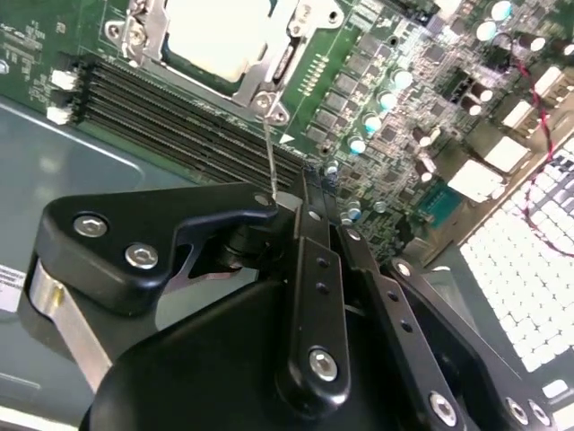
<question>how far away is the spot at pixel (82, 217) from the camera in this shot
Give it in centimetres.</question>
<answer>7.3</answer>
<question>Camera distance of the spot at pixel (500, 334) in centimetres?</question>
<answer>15.0</answer>
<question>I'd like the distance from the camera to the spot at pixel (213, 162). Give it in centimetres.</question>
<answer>21.3</answer>
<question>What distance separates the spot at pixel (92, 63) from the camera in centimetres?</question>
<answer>17.9</answer>
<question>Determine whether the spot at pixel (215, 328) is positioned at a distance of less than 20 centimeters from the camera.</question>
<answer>yes</answer>
